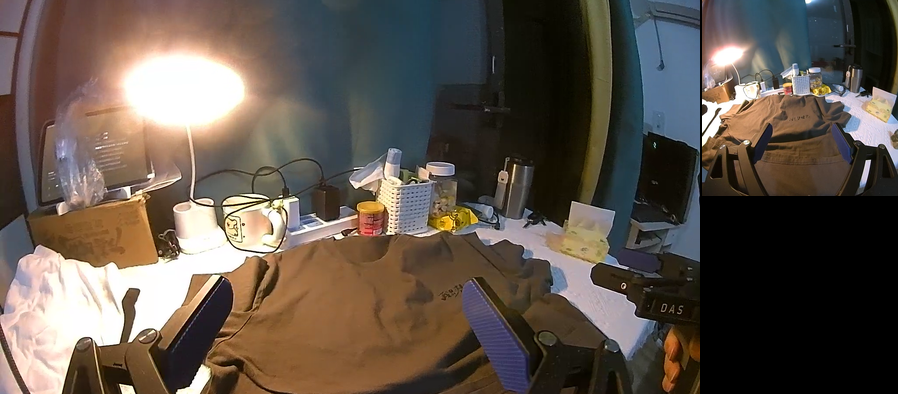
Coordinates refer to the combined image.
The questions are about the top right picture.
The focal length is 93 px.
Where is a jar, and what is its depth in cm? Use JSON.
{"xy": [815, 78], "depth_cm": 49.3}
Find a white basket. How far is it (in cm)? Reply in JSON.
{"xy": [800, 84], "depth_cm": 50.1}
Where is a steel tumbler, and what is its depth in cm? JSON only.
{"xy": [855, 79], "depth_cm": 46.5}
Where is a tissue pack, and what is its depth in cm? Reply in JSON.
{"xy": [878, 107], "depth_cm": 28.6}
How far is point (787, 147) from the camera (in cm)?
24.3
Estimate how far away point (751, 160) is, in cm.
5.1
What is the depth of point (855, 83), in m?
0.475
